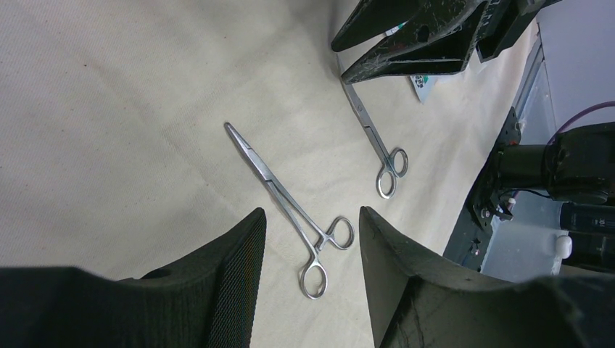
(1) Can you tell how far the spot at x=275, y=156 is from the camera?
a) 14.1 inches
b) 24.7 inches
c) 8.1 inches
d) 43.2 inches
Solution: c
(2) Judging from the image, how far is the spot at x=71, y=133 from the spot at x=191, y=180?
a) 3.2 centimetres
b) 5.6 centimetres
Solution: b
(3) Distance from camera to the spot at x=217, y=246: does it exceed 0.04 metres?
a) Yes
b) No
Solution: a
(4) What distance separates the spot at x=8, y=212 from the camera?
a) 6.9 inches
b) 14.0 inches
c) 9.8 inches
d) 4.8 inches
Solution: d
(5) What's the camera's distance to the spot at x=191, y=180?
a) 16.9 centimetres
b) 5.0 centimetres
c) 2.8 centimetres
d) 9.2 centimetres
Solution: a
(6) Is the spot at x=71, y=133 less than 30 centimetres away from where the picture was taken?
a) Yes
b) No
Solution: a
